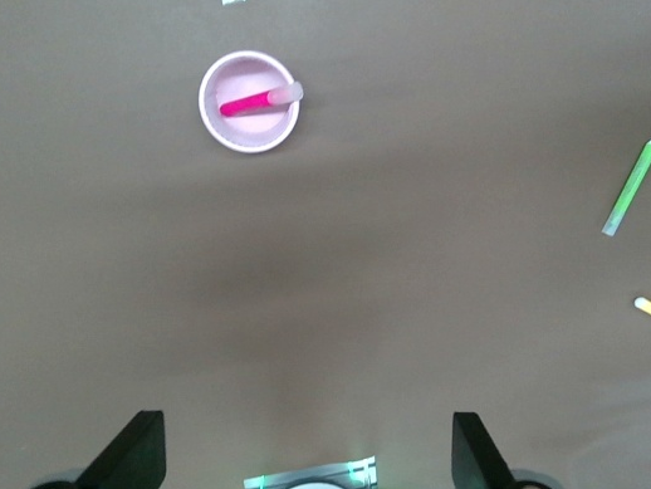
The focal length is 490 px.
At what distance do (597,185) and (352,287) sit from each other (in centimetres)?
34.5

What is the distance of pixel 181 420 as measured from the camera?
674 mm

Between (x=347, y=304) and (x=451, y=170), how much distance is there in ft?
0.710

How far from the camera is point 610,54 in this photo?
560 mm

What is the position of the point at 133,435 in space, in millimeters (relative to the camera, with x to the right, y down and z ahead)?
(-52, 51, 133)

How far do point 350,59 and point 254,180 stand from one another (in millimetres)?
174

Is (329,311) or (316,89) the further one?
(329,311)

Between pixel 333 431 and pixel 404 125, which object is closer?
pixel 404 125

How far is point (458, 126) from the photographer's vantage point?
1.876 ft

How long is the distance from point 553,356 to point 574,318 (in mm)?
65

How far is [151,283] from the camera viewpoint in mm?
601

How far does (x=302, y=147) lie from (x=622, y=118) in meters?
0.401

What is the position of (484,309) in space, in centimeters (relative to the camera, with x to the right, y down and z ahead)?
(21.9, 9.0, 66.3)

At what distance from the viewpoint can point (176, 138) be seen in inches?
21.47

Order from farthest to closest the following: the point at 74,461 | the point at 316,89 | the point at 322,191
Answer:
1. the point at 74,461
2. the point at 322,191
3. the point at 316,89

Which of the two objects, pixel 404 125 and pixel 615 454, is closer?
pixel 404 125

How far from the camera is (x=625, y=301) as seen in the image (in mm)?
683

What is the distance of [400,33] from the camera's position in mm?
530

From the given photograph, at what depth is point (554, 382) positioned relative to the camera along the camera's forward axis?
28.36 inches

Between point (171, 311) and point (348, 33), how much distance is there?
1.288ft

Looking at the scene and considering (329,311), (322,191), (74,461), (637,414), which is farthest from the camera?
(637,414)

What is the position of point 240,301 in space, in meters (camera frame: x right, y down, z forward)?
(-0.107, 0.071, 0.621)

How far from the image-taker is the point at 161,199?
22.33 inches
